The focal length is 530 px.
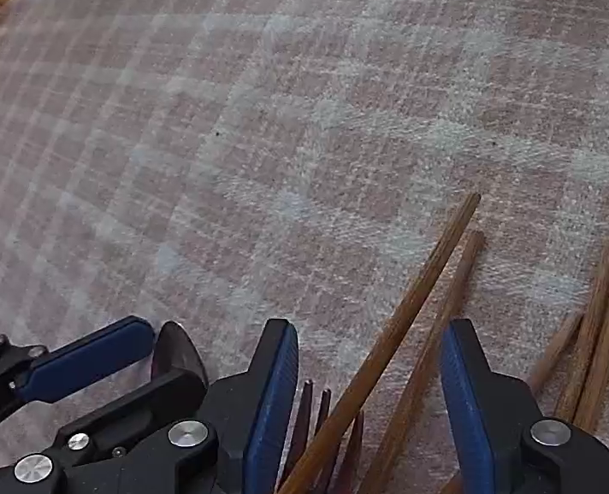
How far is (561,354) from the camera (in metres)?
0.127

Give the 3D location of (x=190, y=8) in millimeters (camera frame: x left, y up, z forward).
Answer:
(66, 129, 265)

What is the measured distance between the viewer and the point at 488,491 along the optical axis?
0.071m

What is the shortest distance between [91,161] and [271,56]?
0.120 metres

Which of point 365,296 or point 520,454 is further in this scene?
point 365,296

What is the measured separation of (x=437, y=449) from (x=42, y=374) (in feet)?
0.465

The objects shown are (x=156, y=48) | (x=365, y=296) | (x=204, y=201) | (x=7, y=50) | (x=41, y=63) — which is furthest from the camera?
(x=7, y=50)

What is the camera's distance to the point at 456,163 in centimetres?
16.0

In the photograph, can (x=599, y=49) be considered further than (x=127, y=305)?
No

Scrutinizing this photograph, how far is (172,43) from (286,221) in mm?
140

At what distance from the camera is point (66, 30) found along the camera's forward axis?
350 mm

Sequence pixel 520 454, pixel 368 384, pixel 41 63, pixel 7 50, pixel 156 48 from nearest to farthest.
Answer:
1. pixel 520 454
2. pixel 368 384
3. pixel 156 48
4. pixel 41 63
5. pixel 7 50

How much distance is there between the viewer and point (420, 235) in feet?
0.529

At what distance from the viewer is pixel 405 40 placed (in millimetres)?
184

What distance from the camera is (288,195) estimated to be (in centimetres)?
19.2

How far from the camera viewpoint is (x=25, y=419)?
24.7cm

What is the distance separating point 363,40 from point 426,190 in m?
0.071

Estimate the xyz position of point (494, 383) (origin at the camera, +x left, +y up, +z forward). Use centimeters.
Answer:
(-3.5, -2.7, 9.3)

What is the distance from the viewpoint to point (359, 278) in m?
0.168

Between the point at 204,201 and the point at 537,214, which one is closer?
the point at 537,214

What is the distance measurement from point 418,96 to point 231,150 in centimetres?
8.1

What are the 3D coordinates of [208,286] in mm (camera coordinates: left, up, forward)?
(37, -16, 201)

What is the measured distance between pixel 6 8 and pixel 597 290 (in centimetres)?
58.0
